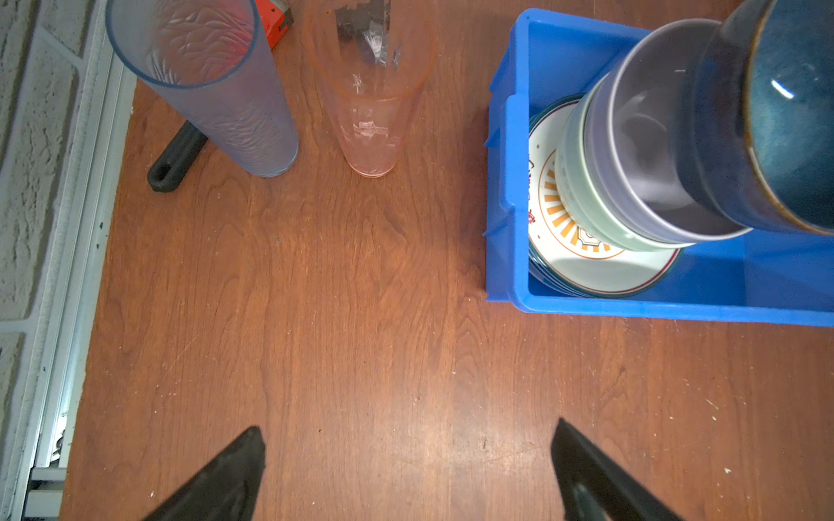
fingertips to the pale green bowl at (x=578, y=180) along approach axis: 0.19 metres.
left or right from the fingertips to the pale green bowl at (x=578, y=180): Right.
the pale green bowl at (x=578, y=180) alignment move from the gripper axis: 0.14 metres to the right, 0.04 metres up.
